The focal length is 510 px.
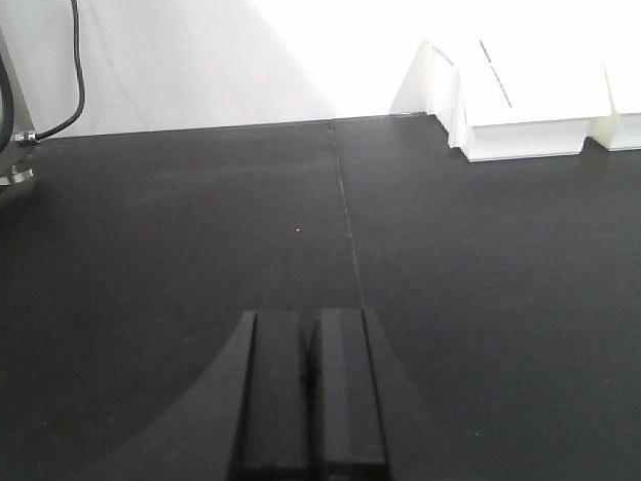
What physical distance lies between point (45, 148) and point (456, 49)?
1.927 ft

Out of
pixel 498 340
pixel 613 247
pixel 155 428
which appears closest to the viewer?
pixel 155 428

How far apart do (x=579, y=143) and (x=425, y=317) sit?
0.354 m

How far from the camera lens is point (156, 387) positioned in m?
0.331

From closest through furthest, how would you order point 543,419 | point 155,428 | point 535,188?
point 155,428 → point 543,419 → point 535,188

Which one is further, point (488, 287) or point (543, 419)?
point (488, 287)

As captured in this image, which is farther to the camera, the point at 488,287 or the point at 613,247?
the point at 613,247

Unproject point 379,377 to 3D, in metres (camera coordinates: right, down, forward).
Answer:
(0.011, 0.024, 0.092)

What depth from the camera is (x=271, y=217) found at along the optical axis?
1.694ft

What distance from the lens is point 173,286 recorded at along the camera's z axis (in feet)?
1.392

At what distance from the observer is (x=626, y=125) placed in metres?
0.582

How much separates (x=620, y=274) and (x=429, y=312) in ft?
0.517

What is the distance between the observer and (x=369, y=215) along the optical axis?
508 mm

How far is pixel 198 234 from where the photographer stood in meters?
0.496

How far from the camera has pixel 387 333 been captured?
0.361 meters

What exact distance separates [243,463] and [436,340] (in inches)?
11.58

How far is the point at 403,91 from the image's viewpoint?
76.4cm

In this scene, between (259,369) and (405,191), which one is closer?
(259,369)

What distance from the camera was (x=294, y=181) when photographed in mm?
587

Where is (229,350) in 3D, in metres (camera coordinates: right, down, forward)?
(-0.018, 0.021, 0.099)

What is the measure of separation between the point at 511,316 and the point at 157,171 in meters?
0.459

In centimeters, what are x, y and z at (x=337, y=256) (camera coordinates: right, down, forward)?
(1.5, 1.4, 44.8)

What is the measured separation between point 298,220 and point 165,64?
0.382 metres
